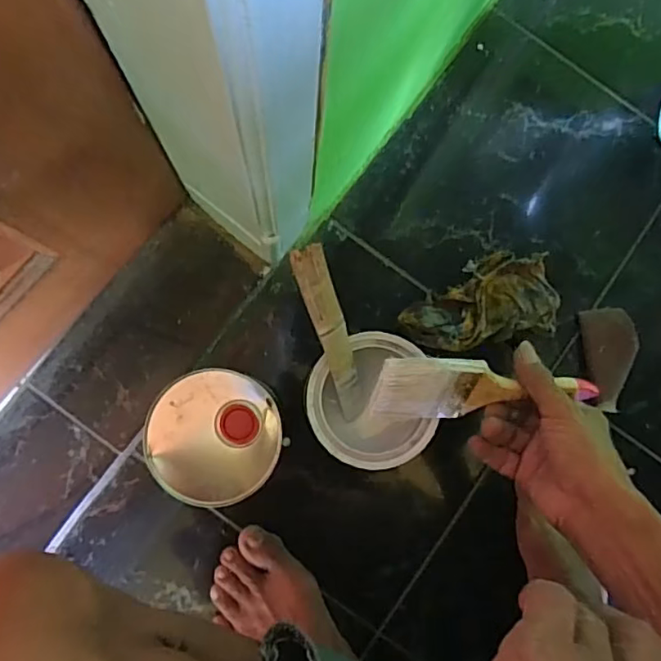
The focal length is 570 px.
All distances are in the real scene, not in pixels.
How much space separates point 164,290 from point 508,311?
1.097ft

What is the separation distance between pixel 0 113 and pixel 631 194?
1.927ft

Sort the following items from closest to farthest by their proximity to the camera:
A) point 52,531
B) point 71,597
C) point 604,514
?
1. point 71,597
2. point 604,514
3. point 52,531

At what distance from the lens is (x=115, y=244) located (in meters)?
0.506

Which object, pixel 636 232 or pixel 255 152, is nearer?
pixel 255 152

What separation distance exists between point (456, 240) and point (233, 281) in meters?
0.234

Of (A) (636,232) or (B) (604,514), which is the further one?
(A) (636,232)

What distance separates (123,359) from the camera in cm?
54.0

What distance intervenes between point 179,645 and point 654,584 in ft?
0.878

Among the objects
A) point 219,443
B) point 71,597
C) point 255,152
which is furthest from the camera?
point 219,443

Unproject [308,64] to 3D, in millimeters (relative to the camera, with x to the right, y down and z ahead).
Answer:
(-11, -130, 279)

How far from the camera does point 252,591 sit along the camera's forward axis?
0.522 m

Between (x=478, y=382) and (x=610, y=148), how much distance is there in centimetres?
36.4

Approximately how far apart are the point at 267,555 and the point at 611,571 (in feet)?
0.980

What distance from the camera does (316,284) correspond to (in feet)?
1.216

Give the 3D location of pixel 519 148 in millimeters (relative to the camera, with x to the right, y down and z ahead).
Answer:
(201, -194, 608)

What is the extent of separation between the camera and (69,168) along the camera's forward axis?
36.2 cm

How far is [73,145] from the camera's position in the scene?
1.139 feet

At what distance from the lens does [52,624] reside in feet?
0.607

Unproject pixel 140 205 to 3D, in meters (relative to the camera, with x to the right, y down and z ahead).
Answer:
(-0.164, -0.107, 0.491)

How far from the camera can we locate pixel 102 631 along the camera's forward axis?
0.209 meters

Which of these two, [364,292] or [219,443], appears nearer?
[219,443]

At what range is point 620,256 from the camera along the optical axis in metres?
0.608
